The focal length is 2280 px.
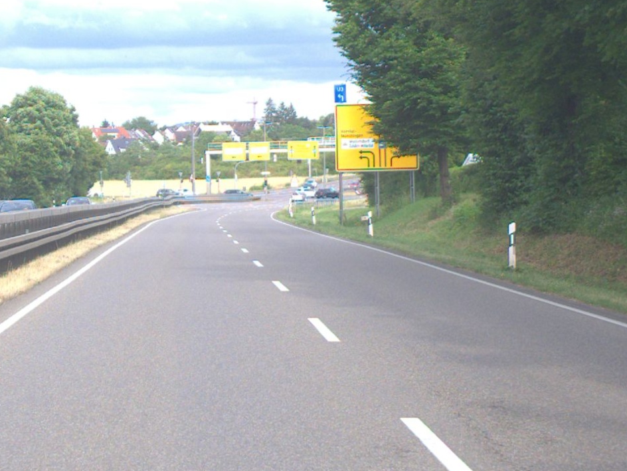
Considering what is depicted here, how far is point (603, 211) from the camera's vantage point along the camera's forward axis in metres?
57.6

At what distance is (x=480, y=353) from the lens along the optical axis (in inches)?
852

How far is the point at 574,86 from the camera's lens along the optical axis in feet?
191

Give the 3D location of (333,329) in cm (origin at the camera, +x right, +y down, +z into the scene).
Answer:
(22, 103, 2514)

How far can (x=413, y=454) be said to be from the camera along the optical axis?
13372 mm

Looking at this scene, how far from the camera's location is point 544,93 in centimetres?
5760

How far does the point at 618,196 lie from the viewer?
57.5m

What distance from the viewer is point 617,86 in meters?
54.5

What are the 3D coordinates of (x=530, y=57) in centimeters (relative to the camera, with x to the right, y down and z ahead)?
(556, -453, 5887)

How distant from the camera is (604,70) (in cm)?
5474

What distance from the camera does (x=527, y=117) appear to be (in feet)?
225

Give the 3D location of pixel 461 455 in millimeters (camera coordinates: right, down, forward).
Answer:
(862, 1269, 13308)
